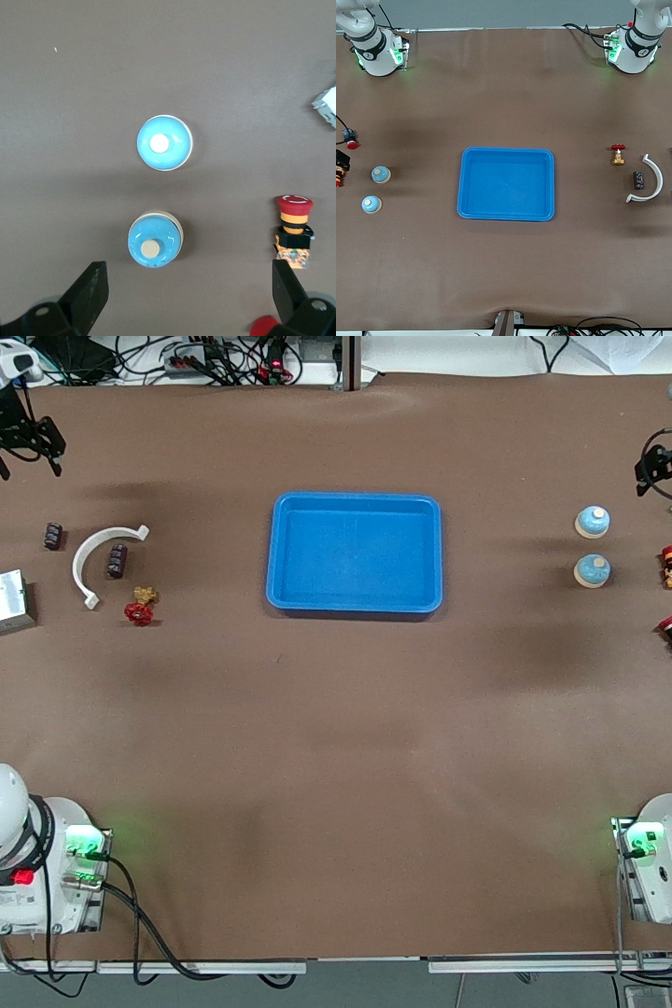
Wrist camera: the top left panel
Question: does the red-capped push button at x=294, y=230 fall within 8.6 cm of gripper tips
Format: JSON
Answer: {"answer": false}

